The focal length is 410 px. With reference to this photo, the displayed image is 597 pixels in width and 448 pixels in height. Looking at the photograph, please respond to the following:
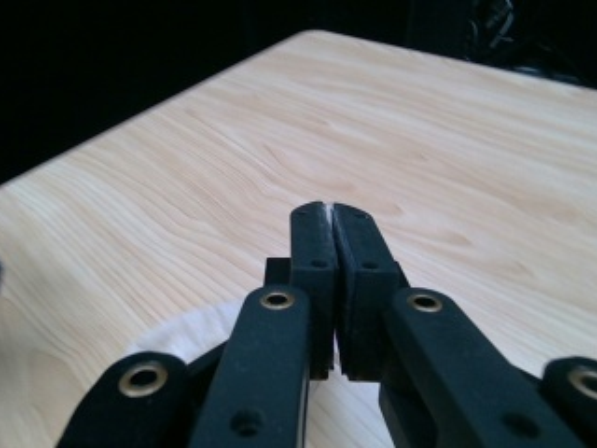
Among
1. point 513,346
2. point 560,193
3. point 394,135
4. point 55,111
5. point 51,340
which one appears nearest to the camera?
point 513,346

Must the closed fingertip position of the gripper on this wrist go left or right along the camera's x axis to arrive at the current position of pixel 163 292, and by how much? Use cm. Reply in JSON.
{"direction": "left", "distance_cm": 9.2}

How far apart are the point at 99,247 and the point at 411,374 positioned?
0.273m

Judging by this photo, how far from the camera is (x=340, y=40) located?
50.2 centimetres

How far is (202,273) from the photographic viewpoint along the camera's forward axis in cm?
25.9

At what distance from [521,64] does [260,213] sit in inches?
65.60

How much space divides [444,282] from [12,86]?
76.3cm

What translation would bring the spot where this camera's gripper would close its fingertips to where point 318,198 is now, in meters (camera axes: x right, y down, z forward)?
(0.007, -0.027, 0.186)

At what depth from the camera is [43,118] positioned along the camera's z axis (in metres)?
0.725

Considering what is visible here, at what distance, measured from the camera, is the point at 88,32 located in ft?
2.448

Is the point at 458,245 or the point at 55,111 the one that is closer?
the point at 458,245

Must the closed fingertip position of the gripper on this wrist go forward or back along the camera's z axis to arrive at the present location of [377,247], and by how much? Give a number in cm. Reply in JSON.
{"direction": "back", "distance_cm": 2.6}

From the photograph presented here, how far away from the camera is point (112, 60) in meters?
0.796

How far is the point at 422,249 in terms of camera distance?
254 millimetres

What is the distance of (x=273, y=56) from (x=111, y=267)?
33.1 centimetres

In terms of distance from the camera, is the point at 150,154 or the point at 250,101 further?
the point at 250,101

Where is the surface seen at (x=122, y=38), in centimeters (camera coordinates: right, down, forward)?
(-35.2, -37.1, 80.1)

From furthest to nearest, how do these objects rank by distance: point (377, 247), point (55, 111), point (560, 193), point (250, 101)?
point (55, 111)
point (250, 101)
point (560, 193)
point (377, 247)

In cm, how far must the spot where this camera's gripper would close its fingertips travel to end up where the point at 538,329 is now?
15.7

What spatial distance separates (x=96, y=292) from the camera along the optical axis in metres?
0.256

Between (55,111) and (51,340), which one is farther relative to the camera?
(55,111)

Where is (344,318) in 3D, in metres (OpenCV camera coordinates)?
(0.009, 0.019, 0.083)

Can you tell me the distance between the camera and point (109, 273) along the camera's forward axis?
0.267m

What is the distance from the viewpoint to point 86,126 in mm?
794

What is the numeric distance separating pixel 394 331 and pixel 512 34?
180.7cm

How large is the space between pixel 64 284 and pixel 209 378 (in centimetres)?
24.1

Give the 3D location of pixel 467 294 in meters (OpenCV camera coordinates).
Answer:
(0.095, 0.039, 0.228)
